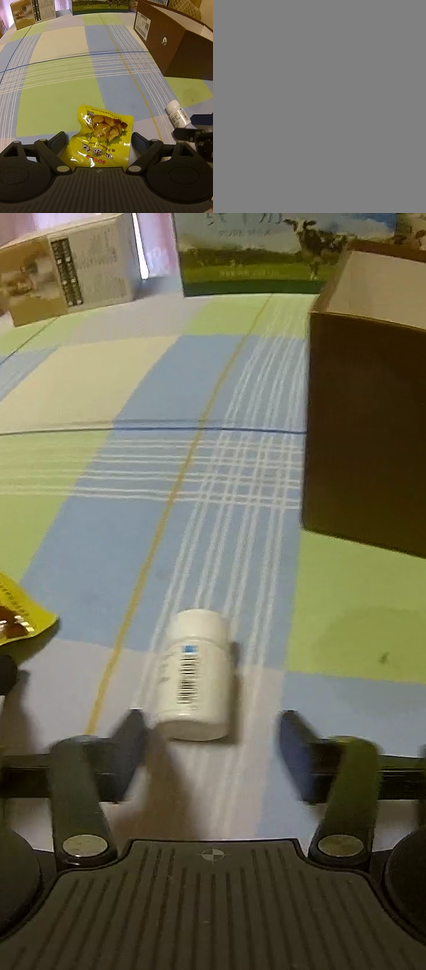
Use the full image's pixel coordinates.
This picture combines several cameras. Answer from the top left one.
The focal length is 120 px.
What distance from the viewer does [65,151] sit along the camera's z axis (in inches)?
5.25

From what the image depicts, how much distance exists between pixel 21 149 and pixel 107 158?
94mm

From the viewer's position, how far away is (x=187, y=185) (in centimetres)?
4.1

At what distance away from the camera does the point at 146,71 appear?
0.247m

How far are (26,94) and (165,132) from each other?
0.247m

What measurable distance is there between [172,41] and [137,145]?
201 mm

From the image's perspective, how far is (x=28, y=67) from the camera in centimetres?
22.6

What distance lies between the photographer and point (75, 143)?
0.138 meters

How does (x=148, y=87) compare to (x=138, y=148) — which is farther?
(x=148, y=87)

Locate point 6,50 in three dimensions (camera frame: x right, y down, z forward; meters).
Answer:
(-0.323, -0.184, 0.263)

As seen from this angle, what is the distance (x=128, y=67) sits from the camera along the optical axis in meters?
0.246

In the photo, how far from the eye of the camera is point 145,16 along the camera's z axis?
0.259 m

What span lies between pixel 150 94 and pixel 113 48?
15.1 centimetres

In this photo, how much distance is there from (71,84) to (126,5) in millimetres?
531

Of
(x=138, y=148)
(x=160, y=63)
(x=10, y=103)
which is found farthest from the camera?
(x=160, y=63)

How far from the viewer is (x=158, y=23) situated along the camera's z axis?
21.4cm

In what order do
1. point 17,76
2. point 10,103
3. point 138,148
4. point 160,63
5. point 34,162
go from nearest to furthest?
point 34,162 → point 138,148 → point 10,103 → point 17,76 → point 160,63

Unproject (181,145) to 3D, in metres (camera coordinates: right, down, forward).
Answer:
(0.062, 0.032, 0.082)

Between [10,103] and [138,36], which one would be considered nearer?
[10,103]

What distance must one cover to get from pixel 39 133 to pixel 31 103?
0.191 feet

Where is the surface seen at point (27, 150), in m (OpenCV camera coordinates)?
(-0.065, 0.038, 0.082)

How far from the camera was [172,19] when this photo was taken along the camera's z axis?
0.539ft
